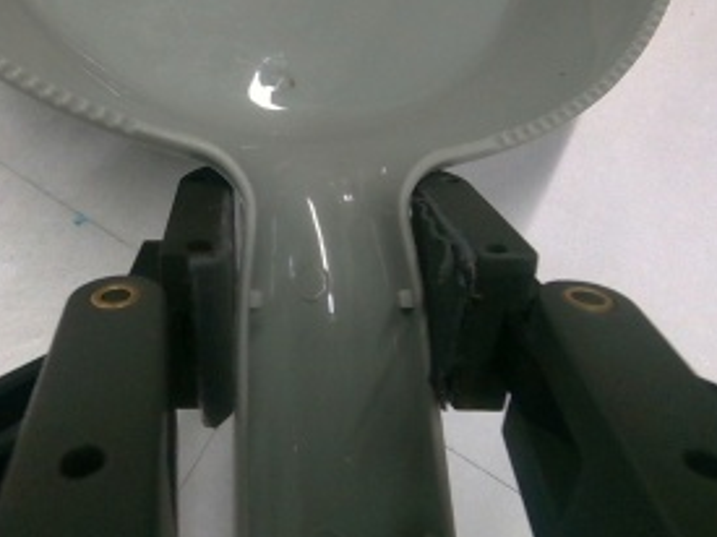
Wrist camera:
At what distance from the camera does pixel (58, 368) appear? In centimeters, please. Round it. About 6 cm
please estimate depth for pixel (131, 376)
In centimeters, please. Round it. About 6 cm
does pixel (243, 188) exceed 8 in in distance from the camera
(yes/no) No
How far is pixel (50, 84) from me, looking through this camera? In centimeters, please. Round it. About 9 cm
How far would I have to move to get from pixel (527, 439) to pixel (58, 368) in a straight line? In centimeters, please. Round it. About 6 cm
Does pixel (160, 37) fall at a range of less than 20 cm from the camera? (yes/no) Yes
